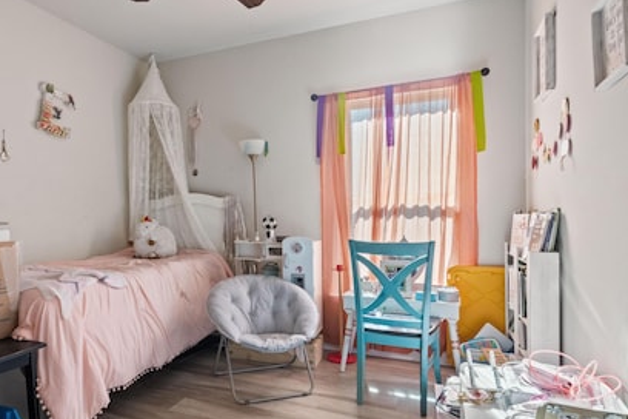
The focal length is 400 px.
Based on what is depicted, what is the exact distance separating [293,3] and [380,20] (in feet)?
2.40

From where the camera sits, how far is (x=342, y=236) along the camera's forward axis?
11.0 feet

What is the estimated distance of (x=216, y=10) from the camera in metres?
3.10

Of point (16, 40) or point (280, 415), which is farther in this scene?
point (16, 40)

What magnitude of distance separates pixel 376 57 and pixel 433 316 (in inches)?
80.6

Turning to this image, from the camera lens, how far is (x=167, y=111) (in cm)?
354

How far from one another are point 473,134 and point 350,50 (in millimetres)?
1187

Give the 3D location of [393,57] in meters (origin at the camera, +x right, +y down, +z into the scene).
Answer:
(0.59, -1.19, 3.34)

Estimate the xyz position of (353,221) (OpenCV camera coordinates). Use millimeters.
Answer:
(292, 102, 3419)

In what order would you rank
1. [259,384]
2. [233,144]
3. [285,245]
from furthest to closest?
[233,144] > [285,245] > [259,384]

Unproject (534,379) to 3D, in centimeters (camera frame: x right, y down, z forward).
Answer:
(88, 70, 176)

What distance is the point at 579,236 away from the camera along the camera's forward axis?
1.95 metres

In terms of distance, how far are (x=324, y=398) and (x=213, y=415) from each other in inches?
27.0

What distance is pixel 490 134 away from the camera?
316 cm

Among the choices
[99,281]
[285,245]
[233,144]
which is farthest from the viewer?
[233,144]

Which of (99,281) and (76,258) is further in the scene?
(76,258)

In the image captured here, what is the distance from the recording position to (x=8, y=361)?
1.49m

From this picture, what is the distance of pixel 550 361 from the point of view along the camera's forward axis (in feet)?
7.15

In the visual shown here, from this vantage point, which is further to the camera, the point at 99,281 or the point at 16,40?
the point at 16,40

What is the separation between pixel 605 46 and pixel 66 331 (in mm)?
2465

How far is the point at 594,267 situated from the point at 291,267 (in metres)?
1.88

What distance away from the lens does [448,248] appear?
3201mm

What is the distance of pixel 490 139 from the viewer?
3165 millimetres
